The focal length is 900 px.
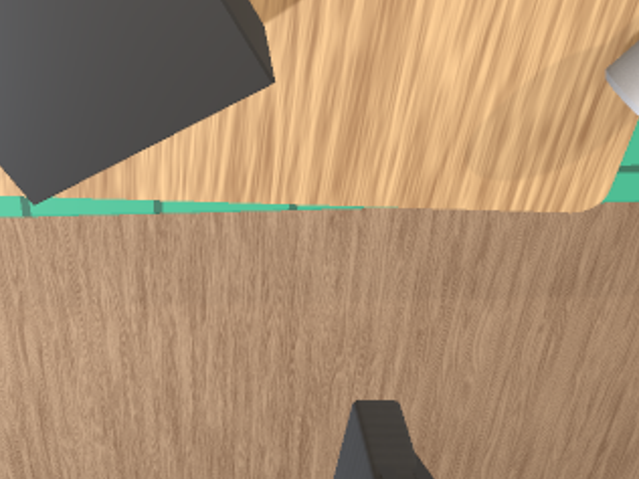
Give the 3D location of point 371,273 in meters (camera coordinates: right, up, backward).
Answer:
(0.066, -0.048, -1.329)

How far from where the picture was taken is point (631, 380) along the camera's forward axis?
5.024ft

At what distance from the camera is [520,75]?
260 mm

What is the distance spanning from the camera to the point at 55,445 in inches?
58.61

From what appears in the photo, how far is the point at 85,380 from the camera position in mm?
1399

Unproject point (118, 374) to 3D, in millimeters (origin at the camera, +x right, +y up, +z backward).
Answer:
(-316, -215, -1399)

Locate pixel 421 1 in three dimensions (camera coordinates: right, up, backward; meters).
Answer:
(0.025, 0.061, -0.242)

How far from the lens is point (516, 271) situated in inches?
53.52

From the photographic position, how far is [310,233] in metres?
1.269

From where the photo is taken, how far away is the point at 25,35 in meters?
0.196

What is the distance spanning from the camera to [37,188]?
0.223 m

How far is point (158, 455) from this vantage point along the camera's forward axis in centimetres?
153.2
